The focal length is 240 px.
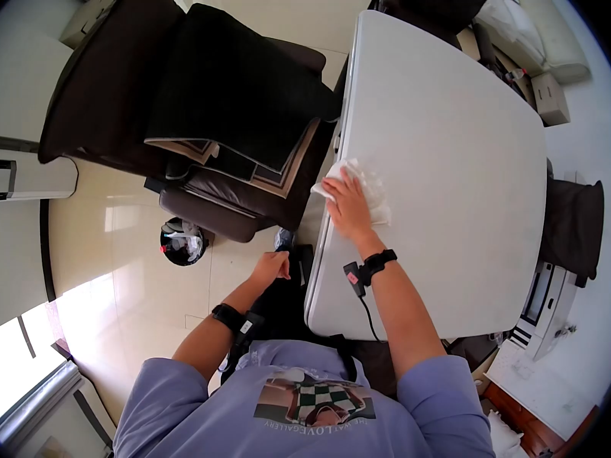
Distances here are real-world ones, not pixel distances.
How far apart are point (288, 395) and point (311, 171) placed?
0.712m

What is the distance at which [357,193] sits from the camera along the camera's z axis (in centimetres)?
50.4

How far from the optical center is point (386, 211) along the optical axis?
0.502 meters

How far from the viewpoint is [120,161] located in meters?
0.462

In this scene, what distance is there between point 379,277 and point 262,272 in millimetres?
225

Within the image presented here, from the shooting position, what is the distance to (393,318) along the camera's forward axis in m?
0.336

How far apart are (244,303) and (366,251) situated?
0.844ft

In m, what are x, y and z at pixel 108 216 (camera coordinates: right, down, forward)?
(-2.231, -0.139, 1.965)

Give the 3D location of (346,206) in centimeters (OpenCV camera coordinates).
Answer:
(8.6, -4.5, 47.8)

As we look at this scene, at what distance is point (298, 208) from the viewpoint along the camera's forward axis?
0.834 m

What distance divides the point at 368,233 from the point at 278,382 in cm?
32.3

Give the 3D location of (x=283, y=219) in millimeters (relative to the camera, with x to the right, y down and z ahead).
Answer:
(-77, -34, 813)

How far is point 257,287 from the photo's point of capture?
0.438 meters

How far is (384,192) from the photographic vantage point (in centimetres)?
50.5

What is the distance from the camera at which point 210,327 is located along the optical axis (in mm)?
359

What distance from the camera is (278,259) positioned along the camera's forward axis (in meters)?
0.488
